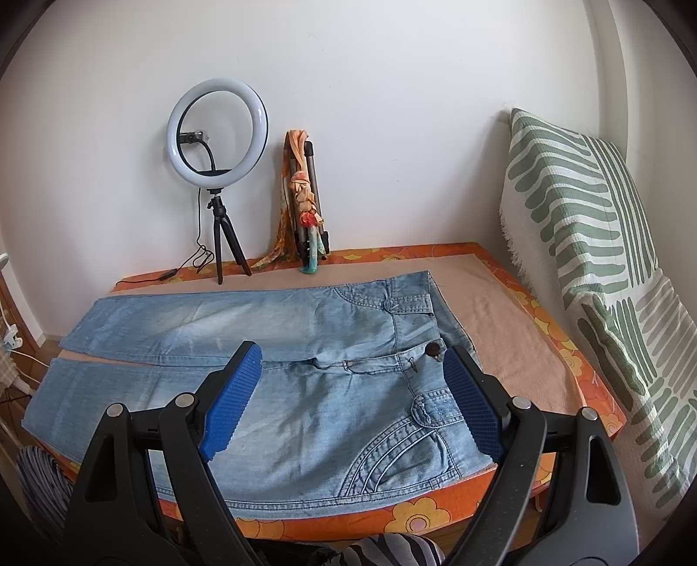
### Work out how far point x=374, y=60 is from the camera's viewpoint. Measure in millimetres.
About 516mm.

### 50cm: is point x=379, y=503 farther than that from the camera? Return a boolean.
False

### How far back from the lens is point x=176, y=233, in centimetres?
About 70.4cm.

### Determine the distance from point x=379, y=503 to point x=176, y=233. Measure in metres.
About 0.843m.

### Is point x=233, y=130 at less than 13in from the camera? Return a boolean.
False

